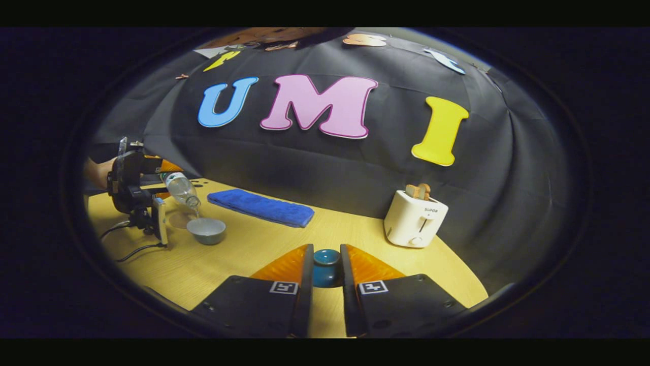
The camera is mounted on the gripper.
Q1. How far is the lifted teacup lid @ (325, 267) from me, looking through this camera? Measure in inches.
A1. 4.5 in

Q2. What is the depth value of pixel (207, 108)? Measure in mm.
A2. 553 mm

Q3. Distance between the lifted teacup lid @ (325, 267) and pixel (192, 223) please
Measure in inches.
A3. 12.0 in

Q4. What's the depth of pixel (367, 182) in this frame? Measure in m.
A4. 0.537 m

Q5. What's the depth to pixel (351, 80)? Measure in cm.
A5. 47.3 cm

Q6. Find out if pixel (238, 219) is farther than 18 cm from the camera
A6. yes

